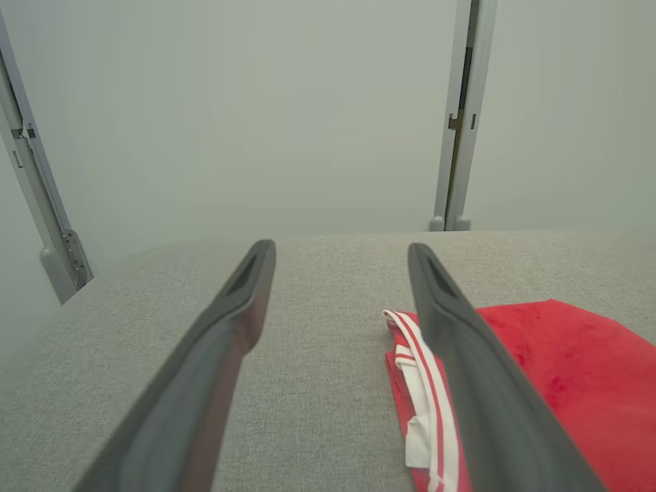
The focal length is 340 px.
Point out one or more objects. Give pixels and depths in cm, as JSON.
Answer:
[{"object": "grey upright post", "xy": [458, 137], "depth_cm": 81.9}, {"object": "pale wall", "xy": [236, 103], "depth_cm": 76.3}]

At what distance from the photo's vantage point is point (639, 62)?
28.59 inches

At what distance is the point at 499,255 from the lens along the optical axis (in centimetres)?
43.7

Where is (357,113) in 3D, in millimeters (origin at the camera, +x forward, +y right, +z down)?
(780, 72, -316)

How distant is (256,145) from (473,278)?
0.61m

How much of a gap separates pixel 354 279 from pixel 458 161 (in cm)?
59.9

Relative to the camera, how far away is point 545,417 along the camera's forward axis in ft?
0.19

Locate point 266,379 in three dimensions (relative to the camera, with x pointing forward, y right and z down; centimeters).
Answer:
(27.4, -4.9, 10.9)

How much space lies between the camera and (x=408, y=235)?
0.51 meters

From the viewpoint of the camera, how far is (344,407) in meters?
0.25

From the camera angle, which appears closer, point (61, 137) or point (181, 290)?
point (181, 290)

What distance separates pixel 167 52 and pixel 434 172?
68.5 cm

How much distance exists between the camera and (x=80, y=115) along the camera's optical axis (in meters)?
0.76

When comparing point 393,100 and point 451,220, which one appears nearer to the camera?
point 393,100

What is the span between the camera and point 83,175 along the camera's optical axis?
827mm

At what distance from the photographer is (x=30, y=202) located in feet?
2.36

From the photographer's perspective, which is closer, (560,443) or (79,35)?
(560,443)

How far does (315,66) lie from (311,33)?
6.7cm
